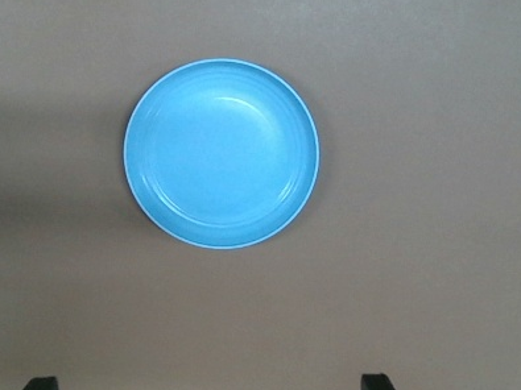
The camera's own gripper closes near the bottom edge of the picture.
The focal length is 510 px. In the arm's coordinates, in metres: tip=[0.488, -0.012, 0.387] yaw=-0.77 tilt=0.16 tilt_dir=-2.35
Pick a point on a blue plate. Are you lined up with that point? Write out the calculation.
Blue plate: at (223, 154)
Where the gripper would land: (231, 152)
Error right in the image ≈ -0.009 m
Error up in the image ≈ -0.003 m
Image right, in the arm's axes = (cos(yaw), sin(yaw)) = (cos(-0.77), sin(-0.77)) = (0.718, -0.696)
Image up, in the arm's axes = (-sin(yaw), cos(yaw)) = (0.696, 0.718)
Move = error right * image right + error up * image up = -0.009 * (0.718, -0.696) + (-0.003) * (0.696, 0.718) = (-0.009, 0.004) m
New position = tip + move = (0.488, -0.012) + (-0.009, 0.004) = (0.479, -0.008) m
Distance to move = sqrt((-0.009)^2 + 0.004^2) = 0.010 m
Lined up (within 0.02 m)? 0.010 < 0.02, so yes
